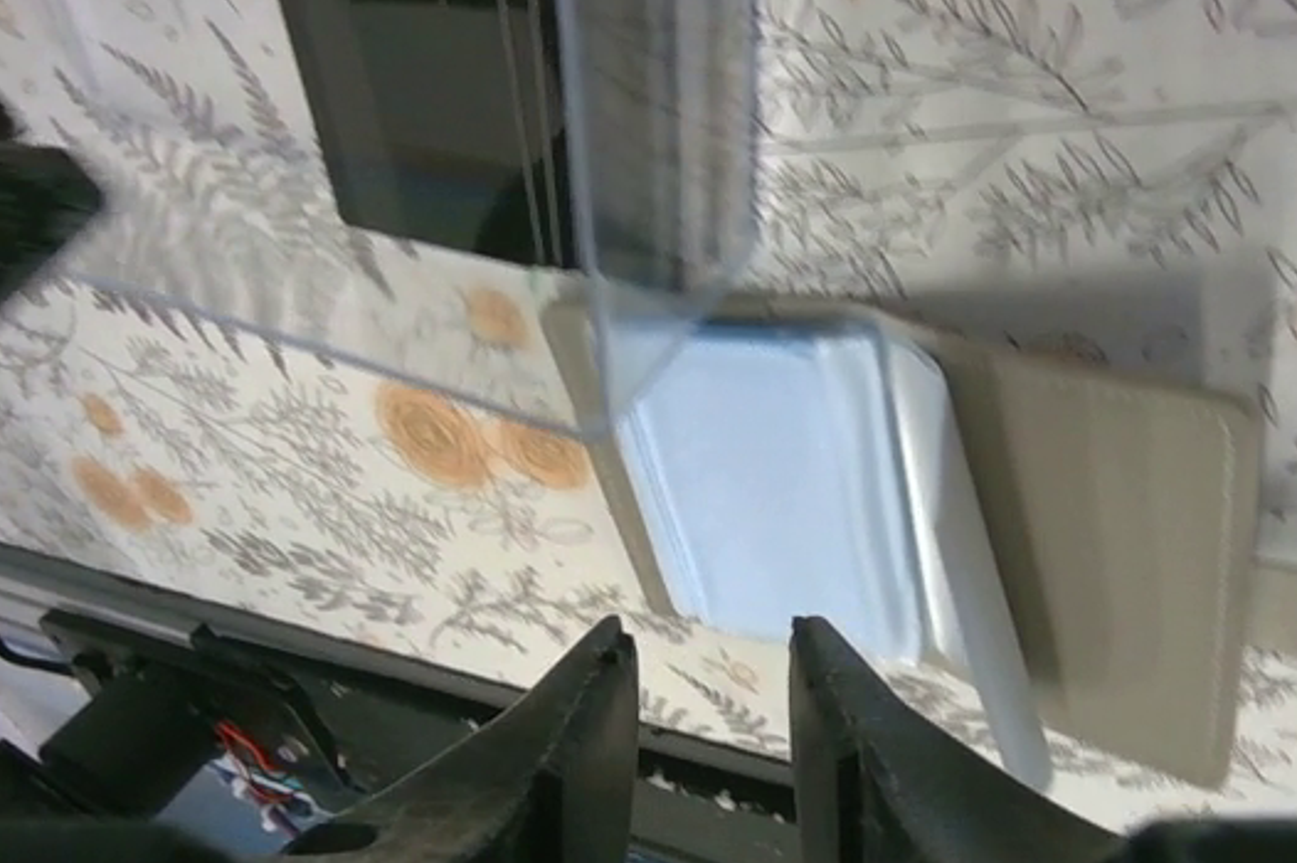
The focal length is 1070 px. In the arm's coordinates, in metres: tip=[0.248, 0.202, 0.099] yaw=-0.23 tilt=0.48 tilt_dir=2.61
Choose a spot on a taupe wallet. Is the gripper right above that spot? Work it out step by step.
Taupe wallet: pixel (1110, 452)
Spot straight below the gripper: (915, 323)
Gap right in the image: about 0.042 m
Gap up in the image: about -0.007 m
Image right, in the arm's axes = (cos(yaw), sin(yaw)) = (cos(-0.23), sin(-0.23)) = (0.974, -0.228)
Image up, in the arm's axes = (-sin(yaw), cos(yaw)) = (0.228, 0.974)
Move = gap right * image right + gap up * image up = 0.042 * (0.974, -0.228) + (-0.007) * (0.228, 0.974) = (0.039, -0.016) m
New position = tip + move = (0.248, 0.202) + (0.039, -0.016) = (0.287, 0.186) m
Distance to move = sqrt(0.039^2 + (-0.016)^2) = 0.042 m
Lined up (within 0.02 m)? 0.042 >= 0.02, so no
